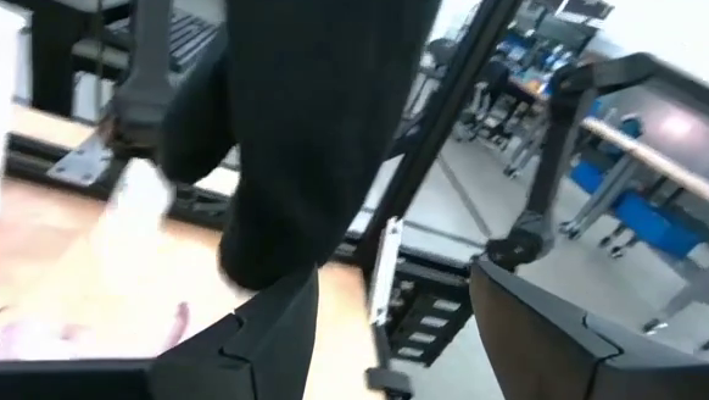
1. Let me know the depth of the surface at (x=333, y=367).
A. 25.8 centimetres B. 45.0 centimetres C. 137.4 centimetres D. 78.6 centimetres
B
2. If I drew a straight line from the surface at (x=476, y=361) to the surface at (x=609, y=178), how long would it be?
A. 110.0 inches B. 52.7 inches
A
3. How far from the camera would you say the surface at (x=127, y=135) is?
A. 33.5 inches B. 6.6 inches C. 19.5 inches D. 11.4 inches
C
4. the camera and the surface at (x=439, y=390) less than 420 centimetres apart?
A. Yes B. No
A
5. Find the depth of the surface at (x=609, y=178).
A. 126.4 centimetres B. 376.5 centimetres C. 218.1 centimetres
B
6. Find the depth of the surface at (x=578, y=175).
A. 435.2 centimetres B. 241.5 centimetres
A
